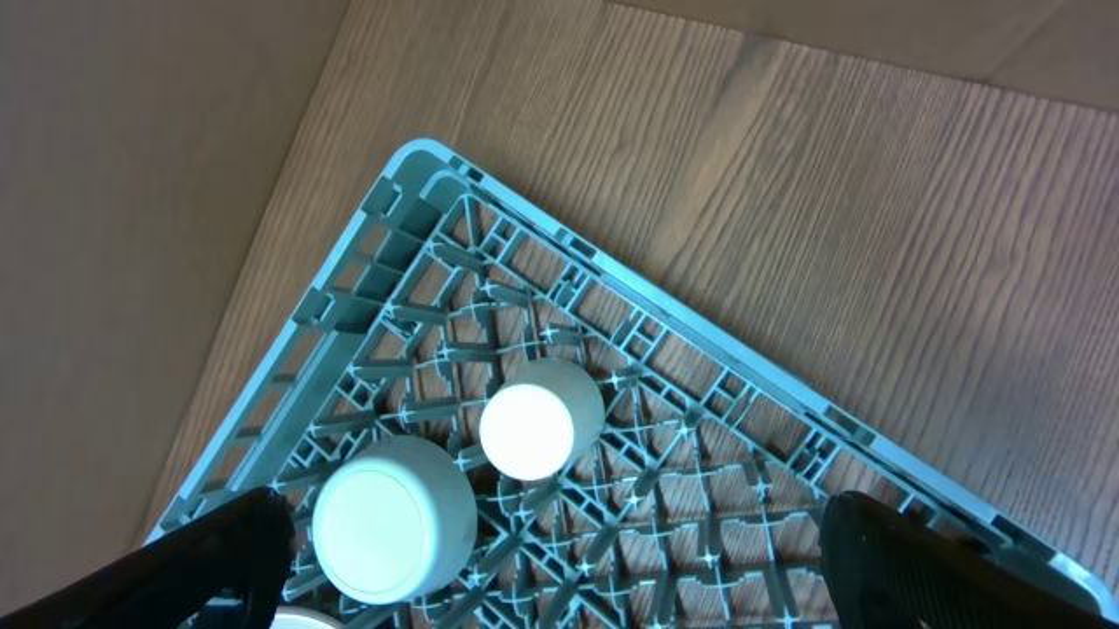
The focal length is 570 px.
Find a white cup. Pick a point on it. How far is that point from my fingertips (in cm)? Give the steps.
Where the fingertips would meet: at (553, 520), depth ~ 9.5 cm
White cup: at (546, 411), depth ~ 33.0 cm
Forward = object depth - fingertip depth = 33.0 - 9.5 = 23.5 cm
Right of the fingertips ~ -0.5 cm
Down from the fingertips ~ 2.3 cm
Total distance = sqrt(forward**2 + right**2 + down**2) = sqrt(23.5**2 + (-0.5)**2 + 2.3**2) = 23.6 cm
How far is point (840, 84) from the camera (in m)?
0.427
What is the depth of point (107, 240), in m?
0.431
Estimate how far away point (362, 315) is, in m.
0.470
